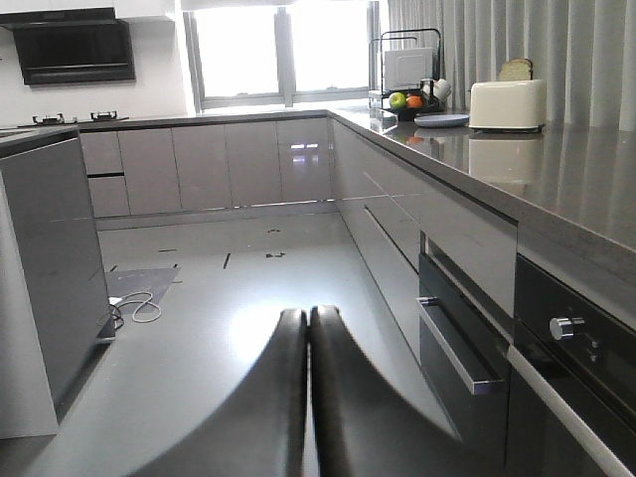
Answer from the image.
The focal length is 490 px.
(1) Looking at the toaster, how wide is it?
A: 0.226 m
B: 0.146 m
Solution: B: 0.146 m
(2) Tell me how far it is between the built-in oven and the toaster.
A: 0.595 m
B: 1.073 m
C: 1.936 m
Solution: B: 1.073 m
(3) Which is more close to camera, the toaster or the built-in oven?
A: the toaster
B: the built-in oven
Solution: B: the built-in oven
